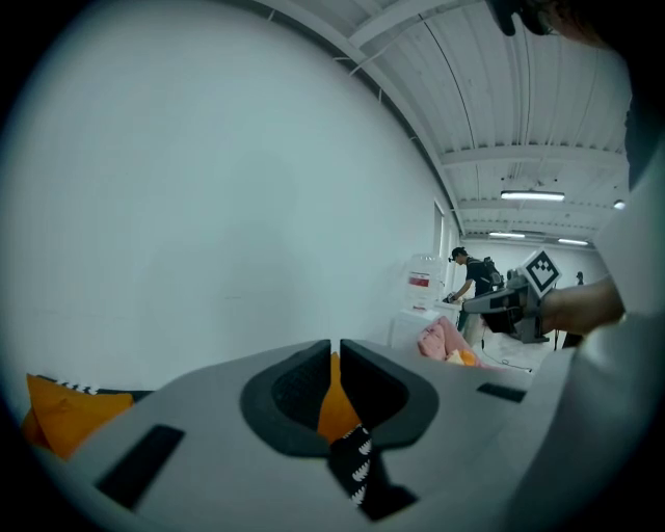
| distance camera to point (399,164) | 123.3 centimetres |
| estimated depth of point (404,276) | 142.7 centimetres |
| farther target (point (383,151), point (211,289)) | point (383,151) |
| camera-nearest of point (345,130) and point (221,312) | point (221,312) |
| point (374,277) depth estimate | 106.8 centimetres |
